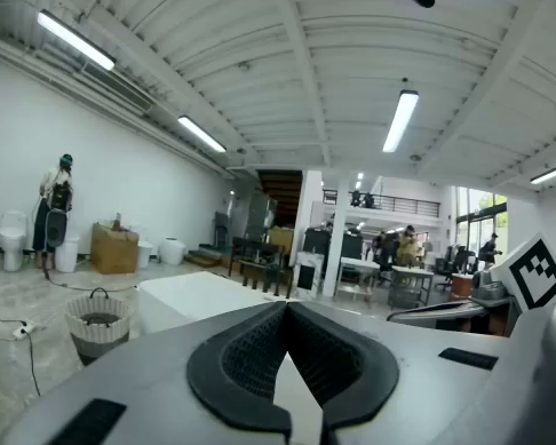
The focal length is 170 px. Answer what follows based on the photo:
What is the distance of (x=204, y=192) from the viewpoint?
4632mm

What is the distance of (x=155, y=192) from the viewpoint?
327.0 centimetres

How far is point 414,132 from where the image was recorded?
2057 millimetres

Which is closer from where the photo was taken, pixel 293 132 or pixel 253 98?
pixel 253 98

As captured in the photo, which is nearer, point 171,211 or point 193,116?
point 193,116

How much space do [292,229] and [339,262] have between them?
150.9 centimetres

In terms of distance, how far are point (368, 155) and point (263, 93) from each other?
2323 millimetres

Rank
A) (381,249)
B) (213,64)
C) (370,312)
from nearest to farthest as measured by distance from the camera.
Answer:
(213,64) → (370,312) → (381,249)

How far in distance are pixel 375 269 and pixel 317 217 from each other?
2.382m

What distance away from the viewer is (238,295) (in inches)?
54.77

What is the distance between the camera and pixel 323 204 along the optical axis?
16.425 feet

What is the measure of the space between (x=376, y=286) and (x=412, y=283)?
0.775 m

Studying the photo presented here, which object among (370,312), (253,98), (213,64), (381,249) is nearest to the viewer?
(213,64)

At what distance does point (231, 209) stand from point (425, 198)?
7564 millimetres

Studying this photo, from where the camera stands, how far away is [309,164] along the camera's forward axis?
3698 millimetres

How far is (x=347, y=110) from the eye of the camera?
6.751ft

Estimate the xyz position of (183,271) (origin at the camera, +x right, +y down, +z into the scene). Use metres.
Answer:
(-1.870, 0.980, 3.161)

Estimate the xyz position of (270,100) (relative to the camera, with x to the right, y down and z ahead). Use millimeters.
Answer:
(-116, -1736, 2152)

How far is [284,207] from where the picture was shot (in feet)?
16.889

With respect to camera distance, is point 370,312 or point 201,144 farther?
point 201,144

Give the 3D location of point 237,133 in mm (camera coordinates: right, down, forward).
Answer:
(-807, -1752, 3144)

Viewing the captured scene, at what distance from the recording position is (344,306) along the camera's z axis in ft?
9.206

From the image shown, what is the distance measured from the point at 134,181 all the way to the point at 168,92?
1.810m
